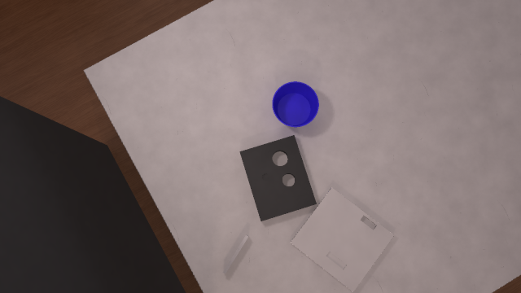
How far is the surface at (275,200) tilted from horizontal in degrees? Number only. 0
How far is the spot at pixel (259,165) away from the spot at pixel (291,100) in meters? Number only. 0.20
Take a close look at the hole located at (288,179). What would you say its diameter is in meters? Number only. 0.03
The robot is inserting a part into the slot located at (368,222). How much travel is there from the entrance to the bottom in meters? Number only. 0.01
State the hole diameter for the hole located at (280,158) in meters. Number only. 0.04
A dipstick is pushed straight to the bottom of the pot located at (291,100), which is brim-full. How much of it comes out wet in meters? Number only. 0.06
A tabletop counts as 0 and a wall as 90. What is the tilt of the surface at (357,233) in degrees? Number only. 0
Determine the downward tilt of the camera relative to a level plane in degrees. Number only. 81
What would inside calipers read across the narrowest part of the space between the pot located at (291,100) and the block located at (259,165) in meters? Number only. 0.02
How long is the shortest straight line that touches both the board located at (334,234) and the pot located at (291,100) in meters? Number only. 0.18
